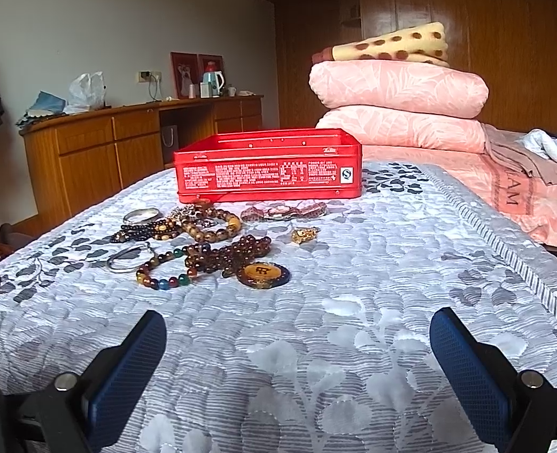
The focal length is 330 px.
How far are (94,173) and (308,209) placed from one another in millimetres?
1642

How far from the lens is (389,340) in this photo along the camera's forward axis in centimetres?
16.6

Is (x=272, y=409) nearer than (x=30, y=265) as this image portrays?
Yes

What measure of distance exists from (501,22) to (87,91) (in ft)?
12.496

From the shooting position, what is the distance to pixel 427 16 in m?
2.733

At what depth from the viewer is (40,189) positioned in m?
1.562

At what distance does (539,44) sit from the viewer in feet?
7.410

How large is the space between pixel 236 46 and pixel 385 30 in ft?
5.528

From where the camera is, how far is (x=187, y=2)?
253.7cm

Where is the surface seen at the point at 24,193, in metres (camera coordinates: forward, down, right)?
(1.585, -0.189, -1.579)

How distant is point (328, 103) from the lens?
1189 mm

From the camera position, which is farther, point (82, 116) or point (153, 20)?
point (153, 20)

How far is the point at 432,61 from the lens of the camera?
1.029 m

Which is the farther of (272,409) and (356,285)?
(356,285)

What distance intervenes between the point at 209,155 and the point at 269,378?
0.319 m

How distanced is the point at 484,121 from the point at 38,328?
3.802 meters

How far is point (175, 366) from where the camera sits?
15.7cm

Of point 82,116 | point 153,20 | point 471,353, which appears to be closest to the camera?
point 471,353

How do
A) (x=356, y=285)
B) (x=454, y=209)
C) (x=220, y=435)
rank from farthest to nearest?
(x=454, y=209)
(x=356, y=285)
(x=220, y=435)

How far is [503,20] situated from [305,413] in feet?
12.965

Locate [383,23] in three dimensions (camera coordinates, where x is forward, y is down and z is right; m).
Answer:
(2.973, -2.226, 1.124)

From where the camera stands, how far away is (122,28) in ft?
6.526

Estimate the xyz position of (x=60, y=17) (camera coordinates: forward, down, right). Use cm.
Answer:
(149.9, -136.7, -148.8)
